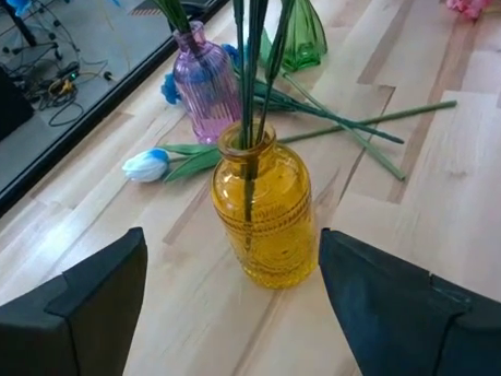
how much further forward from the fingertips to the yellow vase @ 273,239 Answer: 10 centimetres.
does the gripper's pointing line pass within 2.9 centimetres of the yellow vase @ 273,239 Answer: No.
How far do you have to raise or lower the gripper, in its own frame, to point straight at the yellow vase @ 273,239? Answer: 5 centimetres down.
